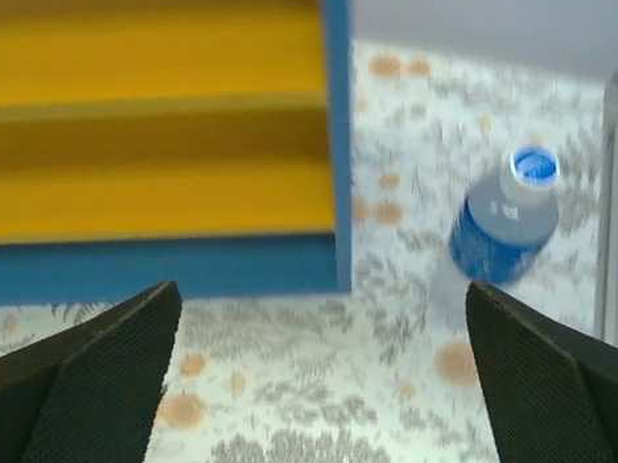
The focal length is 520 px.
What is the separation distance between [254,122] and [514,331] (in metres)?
0.32

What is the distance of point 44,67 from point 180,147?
142mm

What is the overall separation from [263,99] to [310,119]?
156 mm

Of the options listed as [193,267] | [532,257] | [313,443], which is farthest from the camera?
[193,267]

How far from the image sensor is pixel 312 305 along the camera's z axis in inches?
19.01

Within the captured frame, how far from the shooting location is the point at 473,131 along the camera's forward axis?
1.839ft

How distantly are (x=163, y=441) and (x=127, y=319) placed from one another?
370 mm

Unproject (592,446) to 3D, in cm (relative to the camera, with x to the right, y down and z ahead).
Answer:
(4.3, 3.3, 7.7)

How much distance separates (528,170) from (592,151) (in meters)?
0.30

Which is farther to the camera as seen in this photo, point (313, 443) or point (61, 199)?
point (313, 443)

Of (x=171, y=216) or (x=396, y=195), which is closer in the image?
(x=171, y=216)

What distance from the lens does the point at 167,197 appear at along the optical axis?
37.8cm

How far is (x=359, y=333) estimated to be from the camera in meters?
0.47

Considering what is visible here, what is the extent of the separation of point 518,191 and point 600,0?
35.3 cm

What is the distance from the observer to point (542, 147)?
545 millimetres

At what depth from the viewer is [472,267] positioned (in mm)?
366

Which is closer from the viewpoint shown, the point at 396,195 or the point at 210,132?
the point at 210,132

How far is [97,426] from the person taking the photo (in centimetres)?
9.8

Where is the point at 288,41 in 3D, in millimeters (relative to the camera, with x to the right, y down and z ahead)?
(-10, -95, 258)

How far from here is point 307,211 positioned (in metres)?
0.36

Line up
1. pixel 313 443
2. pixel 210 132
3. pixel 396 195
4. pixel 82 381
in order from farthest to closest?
pixel 396 195 > pixel 313 443 > pixel 210 132 > pixel 82 381

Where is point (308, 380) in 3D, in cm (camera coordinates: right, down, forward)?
(0.0, 12.9, 45.1)

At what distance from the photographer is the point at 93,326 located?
0.351 ft
